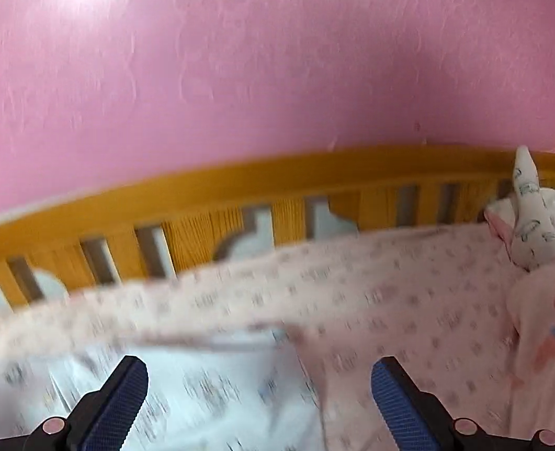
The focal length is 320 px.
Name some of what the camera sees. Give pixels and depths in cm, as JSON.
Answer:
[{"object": "pink bed sheet", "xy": [417, 316], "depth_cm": 38.1}, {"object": "white pants", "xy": [207, 442], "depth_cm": 24.2}, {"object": "orange wooden rail", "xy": [260, 191], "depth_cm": 45.6}, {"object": "pink wall", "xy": [260, 49], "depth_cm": 41.2}]

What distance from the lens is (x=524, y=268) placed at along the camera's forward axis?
45.1 cm

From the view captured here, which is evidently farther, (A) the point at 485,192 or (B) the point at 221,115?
(A) the point at 485,192

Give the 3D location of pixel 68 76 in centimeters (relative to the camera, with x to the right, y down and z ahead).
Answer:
(-29.0, -22.9, 35.7)

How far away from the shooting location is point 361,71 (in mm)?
453

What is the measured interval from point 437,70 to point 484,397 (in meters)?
0.504

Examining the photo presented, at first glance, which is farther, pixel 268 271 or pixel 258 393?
pixel 268 271

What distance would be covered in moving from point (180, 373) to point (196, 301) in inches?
7.26

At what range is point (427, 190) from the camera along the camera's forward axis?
51.7cm

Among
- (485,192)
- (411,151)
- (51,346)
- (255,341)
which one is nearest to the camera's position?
(255,341)

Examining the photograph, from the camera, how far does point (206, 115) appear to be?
43.7cm

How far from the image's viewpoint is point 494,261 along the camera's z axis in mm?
463

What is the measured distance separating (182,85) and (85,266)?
31.2 cm

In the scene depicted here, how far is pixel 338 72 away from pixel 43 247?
1.723 ft

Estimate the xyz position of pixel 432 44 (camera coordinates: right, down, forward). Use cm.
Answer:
(26.5, -32.0, 44.5)

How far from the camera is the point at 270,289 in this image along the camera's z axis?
0.434 meters

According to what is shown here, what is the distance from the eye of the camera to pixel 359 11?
40.7 centimetres

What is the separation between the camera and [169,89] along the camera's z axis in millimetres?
409
